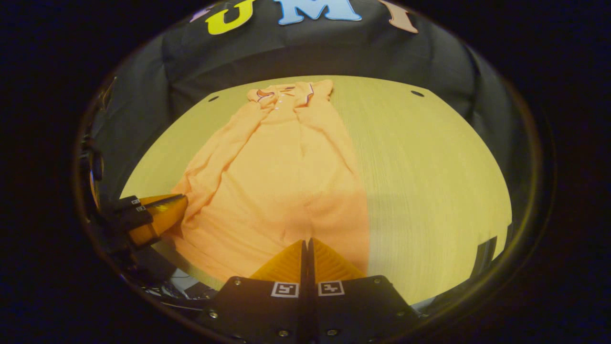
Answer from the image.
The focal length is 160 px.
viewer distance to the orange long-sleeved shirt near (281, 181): 189 mm
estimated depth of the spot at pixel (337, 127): 236 mm
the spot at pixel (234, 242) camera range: 145 mm
